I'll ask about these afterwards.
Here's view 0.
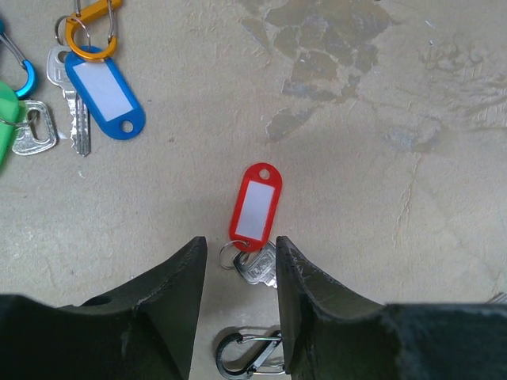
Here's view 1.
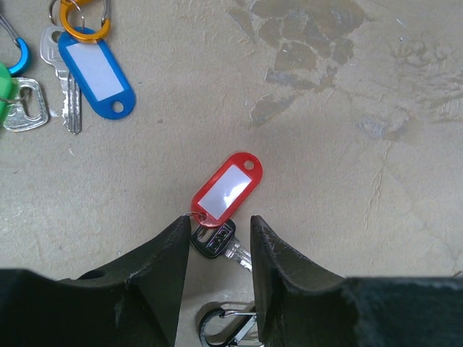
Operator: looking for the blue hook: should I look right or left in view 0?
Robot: left
